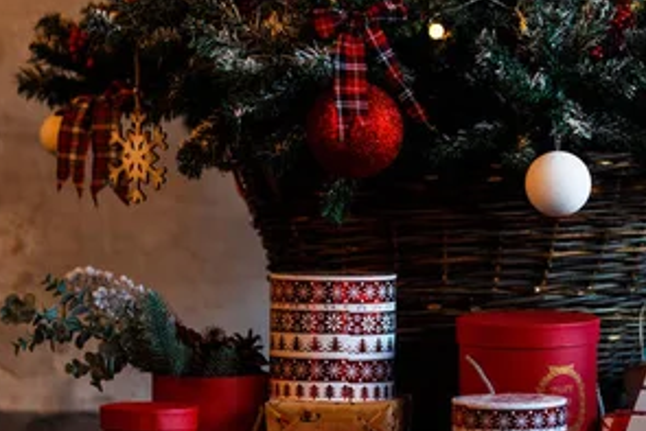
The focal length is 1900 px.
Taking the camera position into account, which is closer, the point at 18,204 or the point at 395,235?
the point at 395,235

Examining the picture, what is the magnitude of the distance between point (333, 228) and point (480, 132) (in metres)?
0.32

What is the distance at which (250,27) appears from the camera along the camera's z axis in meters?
2.76

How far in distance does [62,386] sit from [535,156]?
4.74 ft

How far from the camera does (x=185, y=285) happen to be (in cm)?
385

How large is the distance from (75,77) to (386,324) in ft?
2.22

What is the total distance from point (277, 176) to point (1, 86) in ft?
3.86

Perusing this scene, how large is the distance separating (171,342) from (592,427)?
0.65m

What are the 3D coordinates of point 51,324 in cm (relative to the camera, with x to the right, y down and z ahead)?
(-41, 17, 290)

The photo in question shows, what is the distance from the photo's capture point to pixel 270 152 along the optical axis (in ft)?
9.12

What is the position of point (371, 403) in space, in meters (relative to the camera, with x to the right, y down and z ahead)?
(0.07, 0.28, 2.82)

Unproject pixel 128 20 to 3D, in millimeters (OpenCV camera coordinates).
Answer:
(-294, -294, 2864)

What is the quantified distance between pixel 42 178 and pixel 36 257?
16cm

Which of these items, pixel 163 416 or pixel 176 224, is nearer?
pixel 163 416

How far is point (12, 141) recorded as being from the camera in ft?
12.8

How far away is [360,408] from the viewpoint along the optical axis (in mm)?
2818

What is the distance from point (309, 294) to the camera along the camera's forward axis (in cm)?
283

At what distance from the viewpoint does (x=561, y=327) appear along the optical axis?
2.76m

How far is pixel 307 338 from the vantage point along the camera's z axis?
9.31ft

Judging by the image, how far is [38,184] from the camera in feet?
12.7
